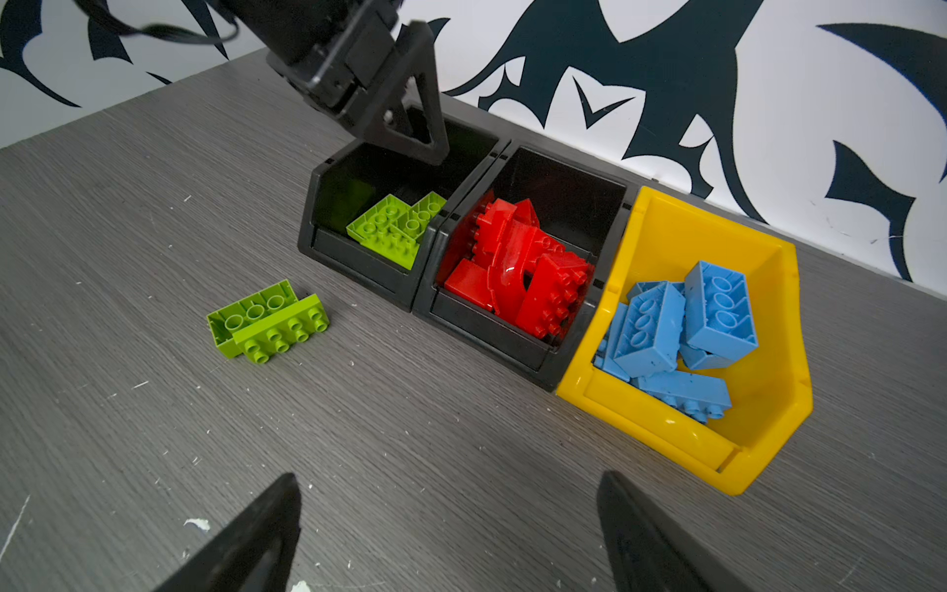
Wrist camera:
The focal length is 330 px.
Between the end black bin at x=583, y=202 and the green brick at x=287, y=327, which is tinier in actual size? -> green brick
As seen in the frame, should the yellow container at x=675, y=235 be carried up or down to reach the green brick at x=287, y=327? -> down
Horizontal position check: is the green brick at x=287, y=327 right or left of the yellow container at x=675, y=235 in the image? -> left
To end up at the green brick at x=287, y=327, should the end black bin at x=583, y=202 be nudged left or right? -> left
